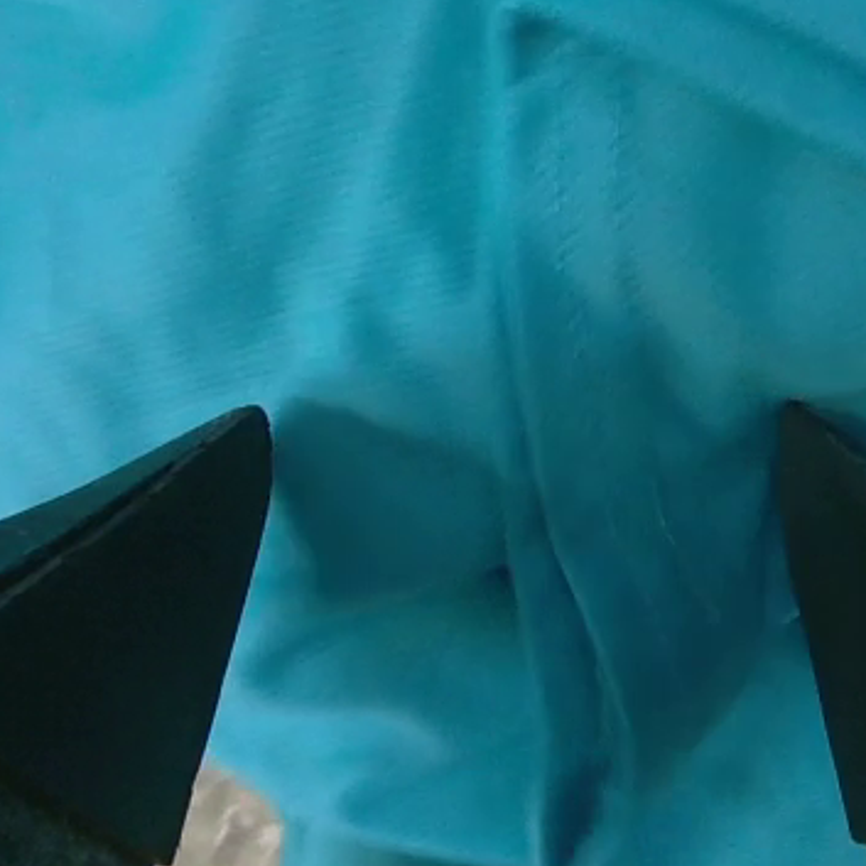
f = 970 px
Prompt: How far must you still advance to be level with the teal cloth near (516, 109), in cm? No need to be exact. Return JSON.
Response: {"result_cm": 2}

